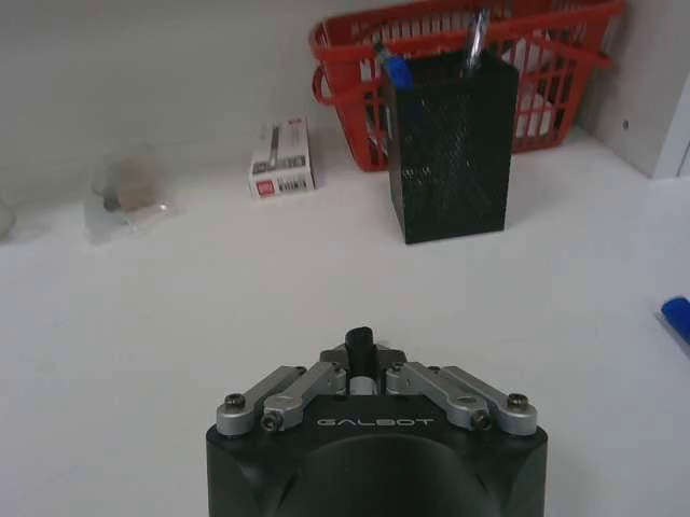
estimated 3D distance, the small box located at (x=283, y=158) to the black pen holder located at (x=451, y=144): 18.9 centimetres
estimated depth of the thin marker pen located at (x=360, y=347): 19.6 centimetres
the black pen holder located at (x=451, y=144) depth from viewpoint: 25.9 centimetres
camera-to-small box located at (x=283, y=158) distance: 40.2 centimetres
more distant: the surface at (x=253, y=269) or the surface at (x=603, y=103): the surface at (x=603, y=103)
